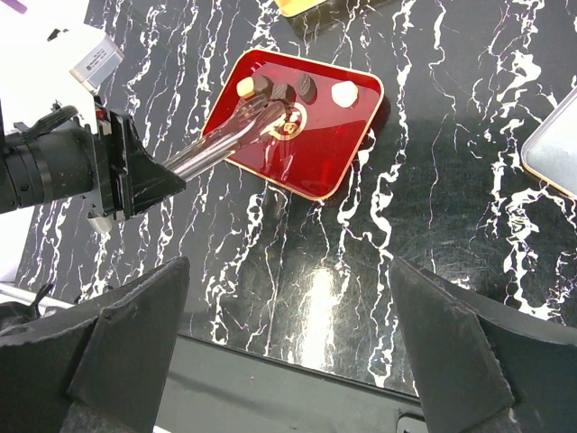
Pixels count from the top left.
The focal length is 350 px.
- TCP to the glossy red tray at pixel (307, 153) along tool axis: 28.0 centimeters
- sideways offset of the gold emblem at pixel (285, 128) from fingertips: Left: 0.6 centimeters
- lateral correction for the glossy red tray at pixel (307, 153): Right
- the gold emblem at pixel (285, 128) along-axis offset from the fingertips: 32.4 centimeters
